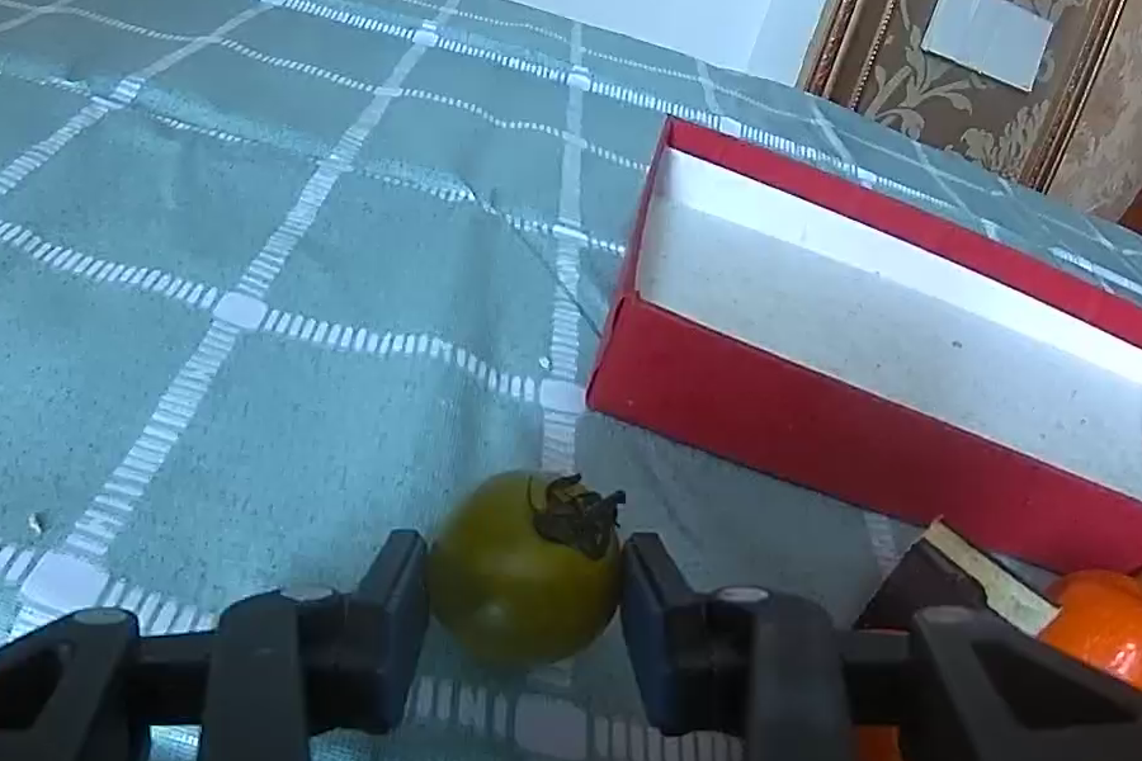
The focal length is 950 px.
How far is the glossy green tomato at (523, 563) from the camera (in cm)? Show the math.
Physical span ≈ 3.1 cm
Endpoints: (521, 667), (525, 472)
Span in the image = √((525 - 521)² + (667 - 472)²) = 195 px
Depth = focal length · physical span / span in the image = 950 · 3.1 / 195 = 15.1 cm
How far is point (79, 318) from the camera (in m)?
0.212
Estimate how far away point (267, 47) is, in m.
0.426
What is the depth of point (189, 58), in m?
0.380
